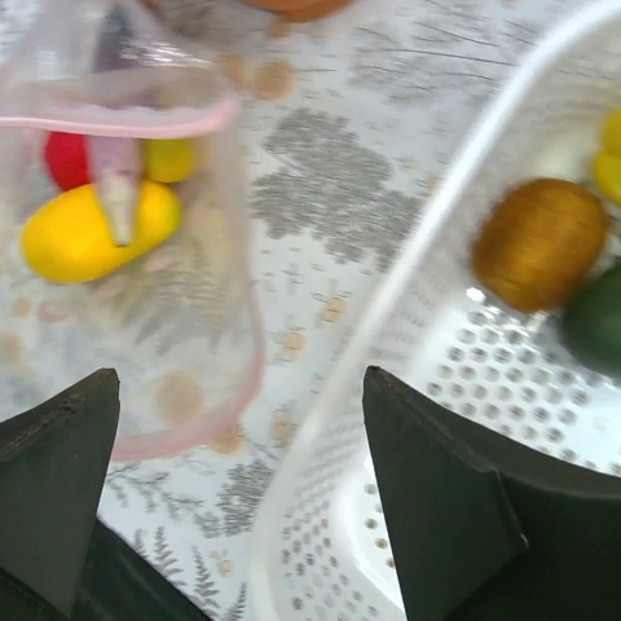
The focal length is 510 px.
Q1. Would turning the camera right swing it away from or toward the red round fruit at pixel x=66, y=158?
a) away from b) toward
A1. a

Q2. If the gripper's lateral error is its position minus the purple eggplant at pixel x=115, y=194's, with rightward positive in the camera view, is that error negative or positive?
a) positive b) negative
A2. a

